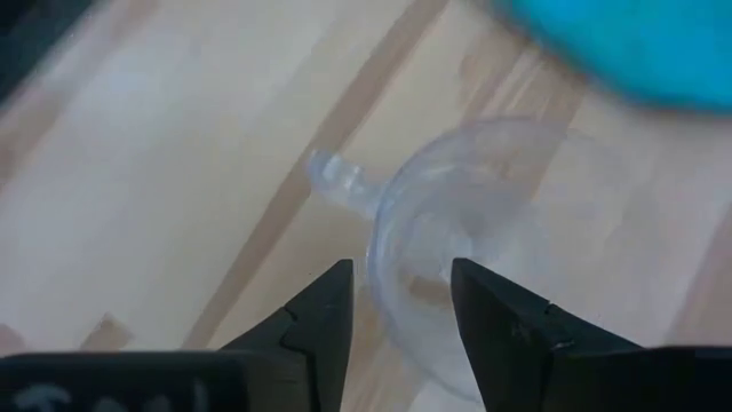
Prompt: How far apart sideways are the gripper tips and the handle at pixel (333, 177), and in what direction?
1) 27 mm to the right
2) 27 mm to the left
Response: 2)

Prompt: Project the fingertip-to-handle at pixel (333, 177) vector onto the approach axis: how long is it?
1) 77 mm
2) 142 mm
3) 42 mm
Response: 1)

